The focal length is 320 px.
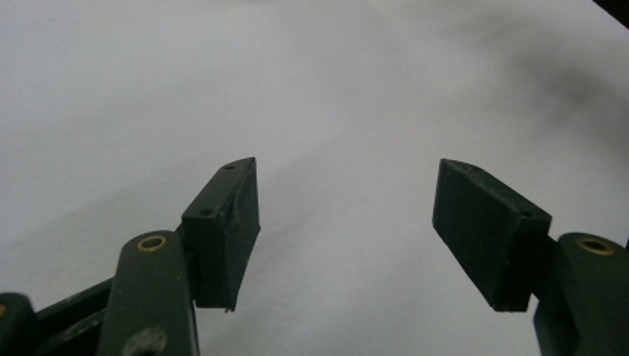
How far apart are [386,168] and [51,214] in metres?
0.162

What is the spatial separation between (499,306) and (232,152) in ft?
0.427

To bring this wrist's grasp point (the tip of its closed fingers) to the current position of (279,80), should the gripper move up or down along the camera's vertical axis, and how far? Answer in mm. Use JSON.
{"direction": "up", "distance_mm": 61}

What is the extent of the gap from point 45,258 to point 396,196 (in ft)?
0.534

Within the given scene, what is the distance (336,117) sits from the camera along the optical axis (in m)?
0.197

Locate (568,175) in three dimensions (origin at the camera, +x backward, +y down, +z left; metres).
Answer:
(-0.251, -0.002, -0.200)

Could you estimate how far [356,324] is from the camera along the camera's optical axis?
0.146m

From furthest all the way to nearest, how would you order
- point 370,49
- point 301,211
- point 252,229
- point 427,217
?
point 370,49 > point 427,217 > point 301,211 > point 252,229

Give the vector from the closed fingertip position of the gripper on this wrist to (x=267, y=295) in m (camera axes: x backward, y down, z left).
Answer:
(-0.027, 0.049, 0.030)

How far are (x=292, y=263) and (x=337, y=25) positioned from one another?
7.03 inches

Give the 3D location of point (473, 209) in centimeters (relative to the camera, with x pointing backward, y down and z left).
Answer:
(-8.5, 0.8, -4.2)

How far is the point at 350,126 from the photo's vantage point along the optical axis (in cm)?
19.7

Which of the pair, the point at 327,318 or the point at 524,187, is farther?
the point at 524,187

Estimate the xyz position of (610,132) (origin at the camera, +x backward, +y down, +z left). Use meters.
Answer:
(-0.299, -0.043, -0.277)

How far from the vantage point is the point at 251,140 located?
170 millimetres

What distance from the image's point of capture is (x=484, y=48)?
11.60 inches

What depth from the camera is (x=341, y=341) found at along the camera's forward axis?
0.141m

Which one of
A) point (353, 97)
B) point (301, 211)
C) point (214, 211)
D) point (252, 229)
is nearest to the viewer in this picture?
point (214, 211)

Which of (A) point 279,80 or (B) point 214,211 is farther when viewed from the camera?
(A) point 279,80

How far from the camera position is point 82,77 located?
0.155m

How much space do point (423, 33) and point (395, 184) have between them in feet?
0.518

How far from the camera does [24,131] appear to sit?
0.446 feet

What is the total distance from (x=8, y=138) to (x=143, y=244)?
11.3 cm

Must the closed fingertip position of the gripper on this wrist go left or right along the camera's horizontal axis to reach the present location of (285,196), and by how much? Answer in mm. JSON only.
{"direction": "left", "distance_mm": 24}

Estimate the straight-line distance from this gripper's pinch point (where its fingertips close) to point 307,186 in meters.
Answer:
0.059

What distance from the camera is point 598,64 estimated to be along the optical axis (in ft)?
1.157
